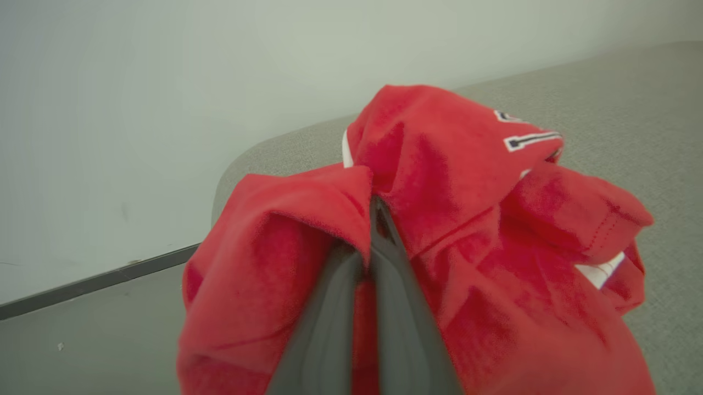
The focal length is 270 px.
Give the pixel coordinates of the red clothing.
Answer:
(467,219)

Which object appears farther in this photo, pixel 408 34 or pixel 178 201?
pixel 178 201

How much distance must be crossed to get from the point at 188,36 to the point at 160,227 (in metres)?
0.422

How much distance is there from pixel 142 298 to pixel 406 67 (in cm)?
65.0

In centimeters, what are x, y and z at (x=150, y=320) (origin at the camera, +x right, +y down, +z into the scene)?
(-37.6, 23.5, 49.6)

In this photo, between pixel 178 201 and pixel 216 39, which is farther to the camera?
pixel 178 201

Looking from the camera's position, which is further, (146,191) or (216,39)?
(146,191)

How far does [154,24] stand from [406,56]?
1.124ft

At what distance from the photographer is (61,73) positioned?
32.5cm

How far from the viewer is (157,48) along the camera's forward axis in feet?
1.102

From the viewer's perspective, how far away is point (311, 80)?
0.422 m

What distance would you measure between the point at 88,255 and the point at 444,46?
0.833m

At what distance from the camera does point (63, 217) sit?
495 mm

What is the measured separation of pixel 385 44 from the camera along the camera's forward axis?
1.337ft

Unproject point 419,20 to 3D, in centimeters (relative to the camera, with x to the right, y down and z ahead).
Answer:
(9.8, -25.3, 39.1)

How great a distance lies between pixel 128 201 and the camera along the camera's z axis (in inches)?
19.93

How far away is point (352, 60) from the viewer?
16.28 inches

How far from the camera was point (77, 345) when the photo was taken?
0.466 m
